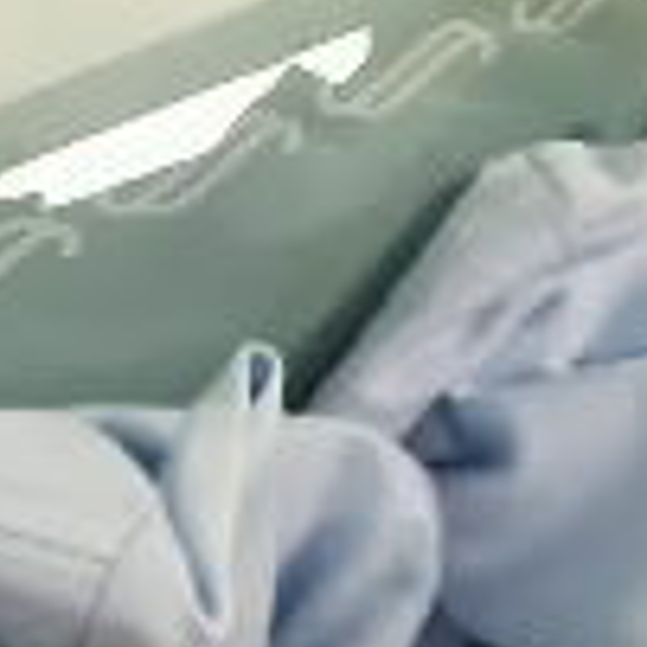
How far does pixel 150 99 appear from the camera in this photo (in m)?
0.19

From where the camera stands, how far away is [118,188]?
0.635 ft

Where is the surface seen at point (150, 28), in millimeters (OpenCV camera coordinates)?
(-21, -35, 186)

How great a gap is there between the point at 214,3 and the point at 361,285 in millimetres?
62

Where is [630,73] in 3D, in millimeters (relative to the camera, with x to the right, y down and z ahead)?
(50, -41, 266)

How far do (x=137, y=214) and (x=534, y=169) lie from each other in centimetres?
6.9

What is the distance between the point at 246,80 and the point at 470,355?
55mm

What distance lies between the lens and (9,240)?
0.604 ft

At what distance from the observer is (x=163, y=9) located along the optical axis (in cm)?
18.6

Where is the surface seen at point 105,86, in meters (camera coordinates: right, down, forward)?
(-0.026, -0.028, 0.185)

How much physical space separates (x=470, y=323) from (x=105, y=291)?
0.189 feet

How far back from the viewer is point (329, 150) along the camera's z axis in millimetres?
220

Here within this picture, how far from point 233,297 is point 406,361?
0.03m

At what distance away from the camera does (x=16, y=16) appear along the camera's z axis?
17.1 centimetres

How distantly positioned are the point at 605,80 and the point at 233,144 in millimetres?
82

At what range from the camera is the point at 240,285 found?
219 millimetres

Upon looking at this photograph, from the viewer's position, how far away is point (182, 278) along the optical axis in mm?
210

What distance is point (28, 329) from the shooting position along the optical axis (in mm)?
193
